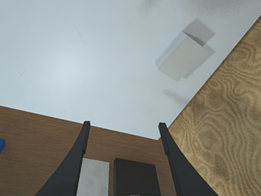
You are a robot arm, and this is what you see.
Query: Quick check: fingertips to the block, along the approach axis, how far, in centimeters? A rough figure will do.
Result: 8 cm
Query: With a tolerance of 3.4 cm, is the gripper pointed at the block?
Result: nope
